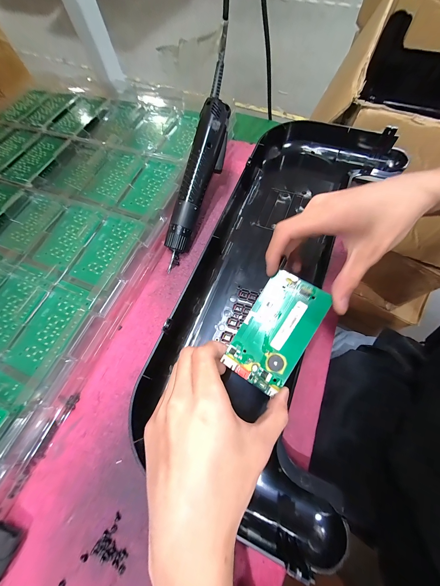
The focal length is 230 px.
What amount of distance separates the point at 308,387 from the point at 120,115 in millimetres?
542

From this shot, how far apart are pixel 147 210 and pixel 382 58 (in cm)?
86.0

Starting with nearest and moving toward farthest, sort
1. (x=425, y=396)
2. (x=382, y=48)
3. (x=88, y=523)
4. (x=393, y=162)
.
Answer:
1. (x=88, y=523)
2. (x=425, y=396)
3. (x=393, y=162)
4. (x=382, y=48)

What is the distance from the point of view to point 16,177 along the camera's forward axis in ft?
1.165

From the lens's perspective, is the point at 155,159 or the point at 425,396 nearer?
the point at 425,396

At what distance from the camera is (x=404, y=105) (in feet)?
2.399

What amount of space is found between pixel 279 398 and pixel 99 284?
0.240 m

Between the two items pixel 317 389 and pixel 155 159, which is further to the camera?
pixel 155 159

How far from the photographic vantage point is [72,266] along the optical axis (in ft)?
0.963

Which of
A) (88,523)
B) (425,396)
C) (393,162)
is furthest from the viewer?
(393,162)

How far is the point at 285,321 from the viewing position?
0.214 metres

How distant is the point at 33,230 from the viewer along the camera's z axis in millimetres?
322

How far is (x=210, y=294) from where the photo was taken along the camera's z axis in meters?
0.288

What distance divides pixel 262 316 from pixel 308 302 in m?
0.045

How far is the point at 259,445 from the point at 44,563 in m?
0.228

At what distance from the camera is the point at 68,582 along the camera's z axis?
19.4 centimetres

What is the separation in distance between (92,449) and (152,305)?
163 mm

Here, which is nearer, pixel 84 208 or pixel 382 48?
pixel 84 208

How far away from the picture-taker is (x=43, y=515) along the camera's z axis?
0.214 m

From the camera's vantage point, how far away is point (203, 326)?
272 mm

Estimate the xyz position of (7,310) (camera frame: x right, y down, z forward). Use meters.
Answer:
(-0.259, 0.022, 0.276)

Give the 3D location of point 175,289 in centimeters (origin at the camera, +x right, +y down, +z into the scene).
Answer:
(-5.9, -0.4, 29.7)

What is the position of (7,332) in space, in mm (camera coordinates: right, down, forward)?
(-250, 46, 265)
